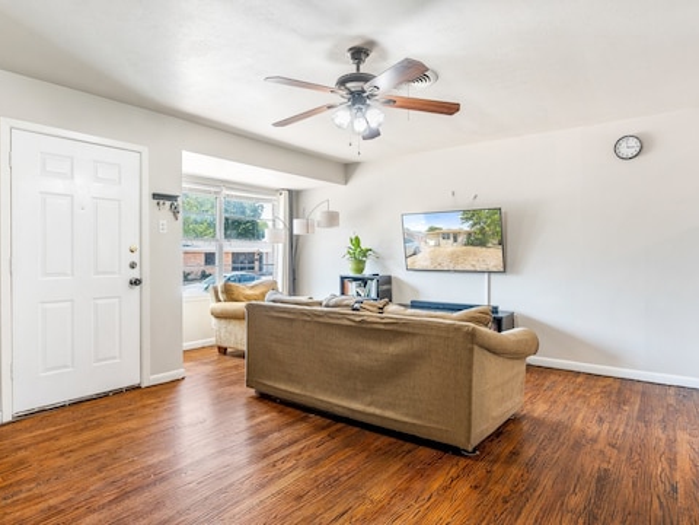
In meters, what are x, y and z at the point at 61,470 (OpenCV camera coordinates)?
(-1.59, 1.15, 2.40)

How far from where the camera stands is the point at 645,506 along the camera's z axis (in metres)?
1.97

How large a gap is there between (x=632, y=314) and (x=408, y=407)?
273 cm

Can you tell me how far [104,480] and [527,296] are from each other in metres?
4.07

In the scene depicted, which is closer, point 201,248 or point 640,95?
point 640,95

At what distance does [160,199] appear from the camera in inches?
157

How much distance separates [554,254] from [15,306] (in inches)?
189

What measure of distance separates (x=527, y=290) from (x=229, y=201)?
4117 millimetres

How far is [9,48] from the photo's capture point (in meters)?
2.75

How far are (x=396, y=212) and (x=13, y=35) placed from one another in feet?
13.4

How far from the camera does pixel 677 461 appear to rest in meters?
2.39

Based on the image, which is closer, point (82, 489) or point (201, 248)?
point (82, 489)

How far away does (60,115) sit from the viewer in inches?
133

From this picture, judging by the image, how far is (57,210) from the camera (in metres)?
3.38

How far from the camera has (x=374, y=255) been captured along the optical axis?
5.87m

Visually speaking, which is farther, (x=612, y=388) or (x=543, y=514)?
(x=612, y=388)

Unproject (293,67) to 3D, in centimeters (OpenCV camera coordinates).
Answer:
(-38, -134, 294)

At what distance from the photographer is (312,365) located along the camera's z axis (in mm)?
3169

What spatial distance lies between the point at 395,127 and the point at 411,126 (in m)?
0.17

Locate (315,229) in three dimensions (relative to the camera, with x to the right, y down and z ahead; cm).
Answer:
(-50, -49, 636)

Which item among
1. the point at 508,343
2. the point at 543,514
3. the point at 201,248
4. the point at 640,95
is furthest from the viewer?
the point at 201,248

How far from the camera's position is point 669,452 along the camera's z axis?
250cm

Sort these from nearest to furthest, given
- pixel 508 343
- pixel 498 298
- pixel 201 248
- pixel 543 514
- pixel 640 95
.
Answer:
pixel 543 514, pixel 508 343, pixel 640 95, pixel 498 298, pixel 201 248
